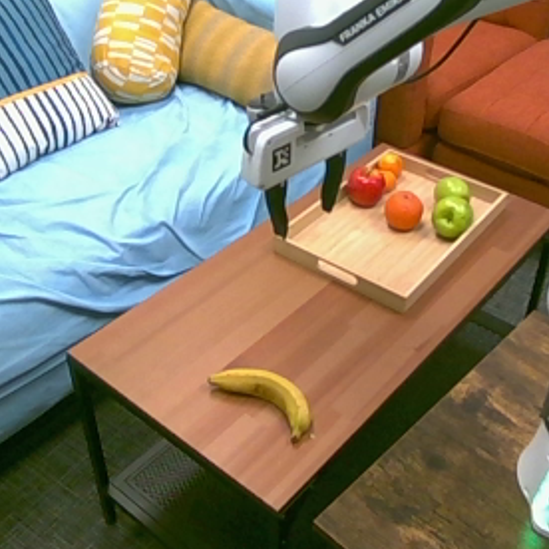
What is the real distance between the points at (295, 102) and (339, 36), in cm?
8.6
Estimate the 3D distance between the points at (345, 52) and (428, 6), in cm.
9.6
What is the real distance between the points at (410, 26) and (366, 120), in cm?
33.9
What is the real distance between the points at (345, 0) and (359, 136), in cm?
23.5
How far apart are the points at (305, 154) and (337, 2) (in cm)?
20.1
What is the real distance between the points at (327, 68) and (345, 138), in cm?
26.6
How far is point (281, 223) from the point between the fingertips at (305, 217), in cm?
5.3
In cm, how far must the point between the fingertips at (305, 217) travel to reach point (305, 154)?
12.0
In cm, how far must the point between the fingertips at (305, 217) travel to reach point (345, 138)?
12.3
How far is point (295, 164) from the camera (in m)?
0.963
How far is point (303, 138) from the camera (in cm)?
95.8
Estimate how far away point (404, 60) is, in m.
0.830
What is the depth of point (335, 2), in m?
0.846
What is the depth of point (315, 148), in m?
0.979
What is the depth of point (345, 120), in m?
1.003
